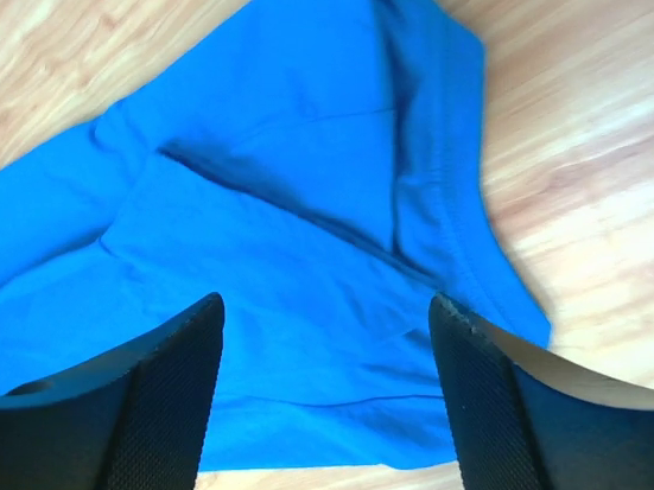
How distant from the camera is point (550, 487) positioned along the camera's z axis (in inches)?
2.78

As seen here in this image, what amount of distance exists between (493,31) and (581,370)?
14.8 centimetres

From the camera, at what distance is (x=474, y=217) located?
0.21m

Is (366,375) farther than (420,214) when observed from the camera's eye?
Yes

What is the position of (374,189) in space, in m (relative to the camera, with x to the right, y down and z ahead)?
(0.021, -0.025, 0.206)

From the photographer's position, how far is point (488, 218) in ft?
0.69

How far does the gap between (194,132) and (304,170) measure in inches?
2.45

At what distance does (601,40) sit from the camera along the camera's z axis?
6.77 inches

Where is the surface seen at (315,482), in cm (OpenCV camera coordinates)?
(-0.8, 16.0, 30.9)

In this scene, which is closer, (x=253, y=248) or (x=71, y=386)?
(x=71, y=386)

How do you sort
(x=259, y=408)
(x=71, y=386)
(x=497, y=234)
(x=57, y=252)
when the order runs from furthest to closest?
(x=57, y=252), (x=259, y=408), (x=497, y=234), (x=71, y=386)

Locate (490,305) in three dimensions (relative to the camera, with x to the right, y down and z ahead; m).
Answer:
(0.077, 0.028, 0.215)

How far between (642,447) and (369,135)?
0.529 ft

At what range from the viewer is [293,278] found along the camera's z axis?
0.24m

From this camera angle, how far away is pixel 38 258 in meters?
0.32

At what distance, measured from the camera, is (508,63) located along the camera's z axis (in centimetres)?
18.5

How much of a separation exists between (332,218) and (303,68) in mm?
70

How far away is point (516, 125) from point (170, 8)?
0.18 meters

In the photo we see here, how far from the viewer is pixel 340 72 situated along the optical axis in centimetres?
19.3

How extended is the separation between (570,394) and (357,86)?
5.88 inches

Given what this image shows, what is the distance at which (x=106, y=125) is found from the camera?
24.6 centimetres

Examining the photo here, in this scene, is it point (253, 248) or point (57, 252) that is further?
point (57, 252)

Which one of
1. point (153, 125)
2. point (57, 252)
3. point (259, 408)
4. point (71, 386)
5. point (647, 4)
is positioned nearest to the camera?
point (71, 386)
